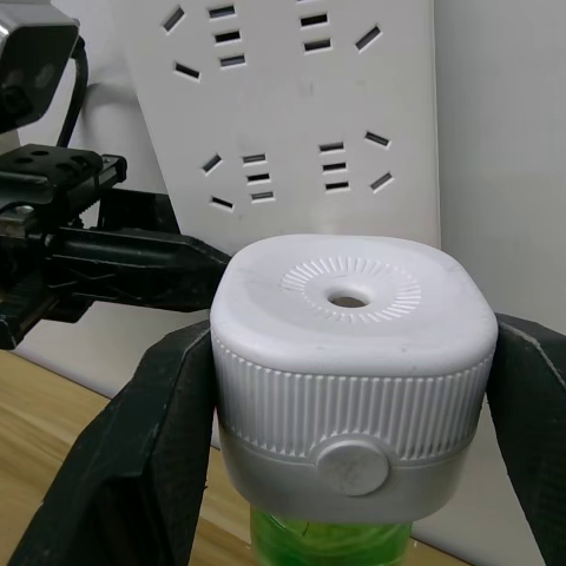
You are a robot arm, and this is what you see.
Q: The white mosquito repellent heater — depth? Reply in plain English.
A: 76 mm from the camera.
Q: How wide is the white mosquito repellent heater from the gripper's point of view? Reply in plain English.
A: 50 mm or so.
